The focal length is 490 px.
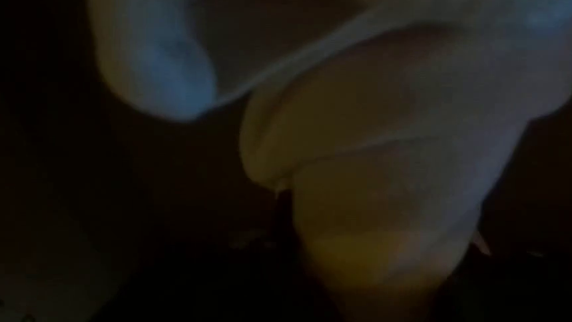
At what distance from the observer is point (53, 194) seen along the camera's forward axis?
306 millimetres

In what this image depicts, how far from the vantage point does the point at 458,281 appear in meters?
0.11

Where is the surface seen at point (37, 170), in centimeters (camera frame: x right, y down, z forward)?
(-15.6, 0.6, 29.4)

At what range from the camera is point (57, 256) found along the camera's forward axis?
0.31m

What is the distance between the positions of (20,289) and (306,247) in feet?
0.77

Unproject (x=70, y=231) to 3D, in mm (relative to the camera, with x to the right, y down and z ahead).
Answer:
(-147, 48, 321)

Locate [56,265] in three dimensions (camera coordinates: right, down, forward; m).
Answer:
(-0.151, 0.069, 0.310)

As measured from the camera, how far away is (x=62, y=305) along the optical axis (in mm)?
315

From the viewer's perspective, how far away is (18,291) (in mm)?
280

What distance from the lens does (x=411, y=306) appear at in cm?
10.8

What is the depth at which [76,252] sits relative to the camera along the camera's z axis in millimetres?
327

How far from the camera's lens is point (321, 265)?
12.0cm

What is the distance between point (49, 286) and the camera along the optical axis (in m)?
0.30
